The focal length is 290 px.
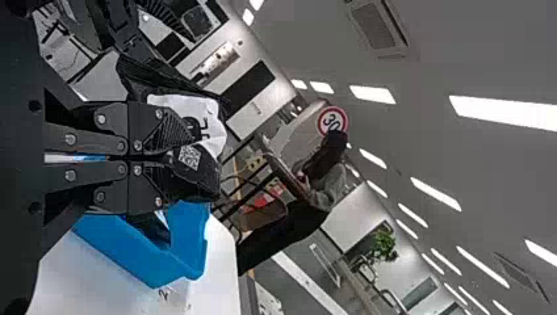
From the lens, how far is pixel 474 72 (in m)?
2.399

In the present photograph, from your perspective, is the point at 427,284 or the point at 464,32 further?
the point at 427,284

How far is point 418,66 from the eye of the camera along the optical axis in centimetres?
292.6

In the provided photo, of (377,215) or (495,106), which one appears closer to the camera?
(495,106)

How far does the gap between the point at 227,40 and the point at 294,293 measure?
552.0cm

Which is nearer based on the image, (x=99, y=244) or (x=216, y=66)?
(x=99, y=244)

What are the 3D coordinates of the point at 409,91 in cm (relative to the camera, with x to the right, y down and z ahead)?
(151.3, -78.0, 339.0)

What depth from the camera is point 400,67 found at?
10.510 feet

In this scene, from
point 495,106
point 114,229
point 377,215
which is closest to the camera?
point 114,229

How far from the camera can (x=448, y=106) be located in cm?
299.3

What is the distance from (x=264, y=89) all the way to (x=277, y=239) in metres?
5.573

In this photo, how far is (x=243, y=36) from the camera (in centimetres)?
660.6

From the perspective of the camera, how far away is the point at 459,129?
3132 mm

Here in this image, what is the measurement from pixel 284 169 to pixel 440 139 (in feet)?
8.634

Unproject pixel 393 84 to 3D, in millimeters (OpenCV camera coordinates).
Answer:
(1386, -898, 3549)

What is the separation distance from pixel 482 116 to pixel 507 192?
4.066 ft

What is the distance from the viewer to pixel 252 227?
7.153 ft

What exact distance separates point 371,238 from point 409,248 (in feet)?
3.263

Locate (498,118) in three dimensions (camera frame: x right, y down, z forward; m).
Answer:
(1.897, -0.331, 2.481)

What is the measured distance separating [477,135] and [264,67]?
203.51 inches

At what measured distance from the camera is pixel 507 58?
206.4cm

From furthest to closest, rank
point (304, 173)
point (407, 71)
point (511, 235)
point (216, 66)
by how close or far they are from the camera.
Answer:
point (216, 66) > point (511, 235) > point (407, 71) > point (304, 173)

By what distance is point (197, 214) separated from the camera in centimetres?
62.6
